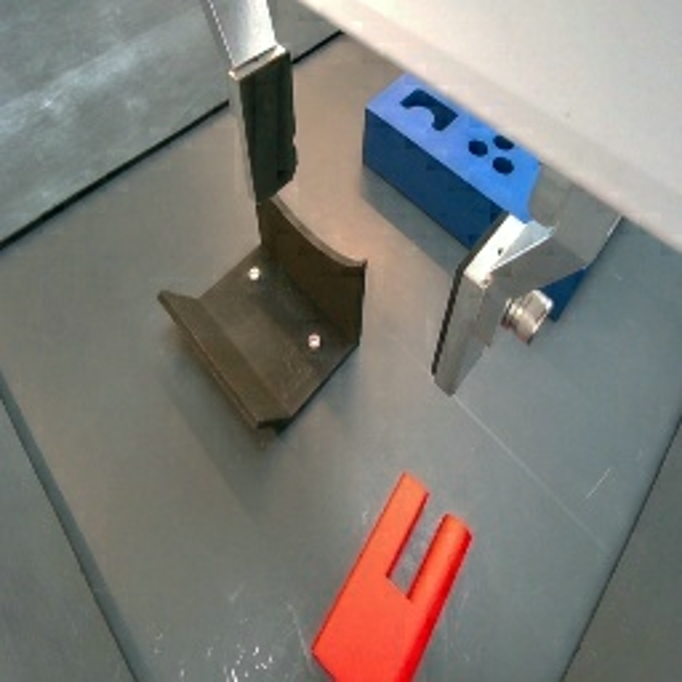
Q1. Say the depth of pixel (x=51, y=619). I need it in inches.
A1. Approx. 9.0 inches.

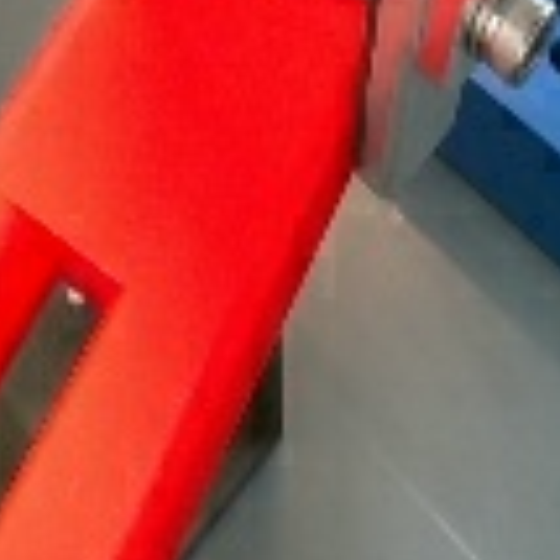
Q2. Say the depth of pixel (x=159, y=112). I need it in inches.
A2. Approx. 4.7 inches.

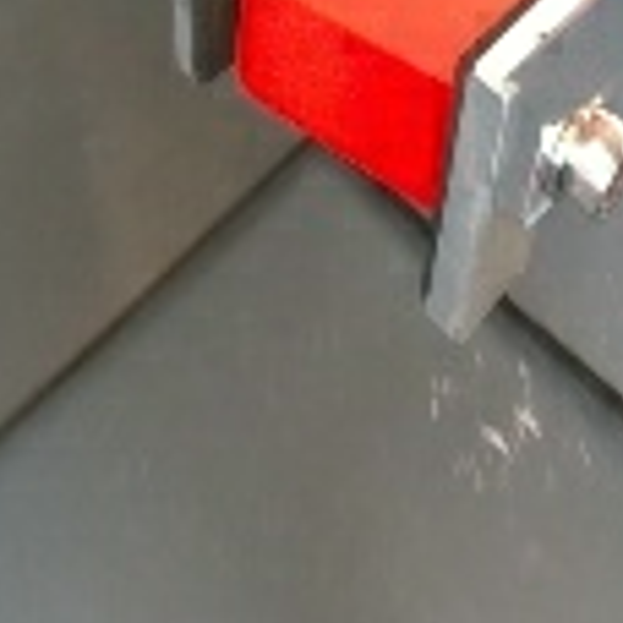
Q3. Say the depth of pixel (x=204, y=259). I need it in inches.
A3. Approx. 14.3 inches.

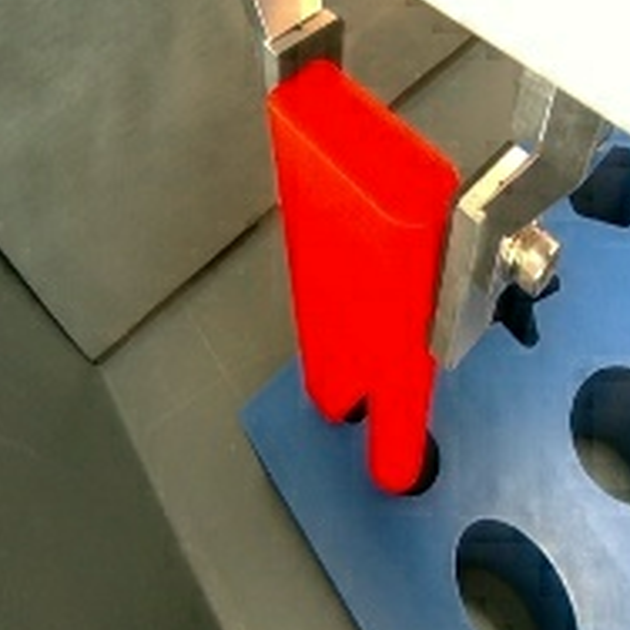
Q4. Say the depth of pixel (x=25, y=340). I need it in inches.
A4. Approx. 9.9 inches.

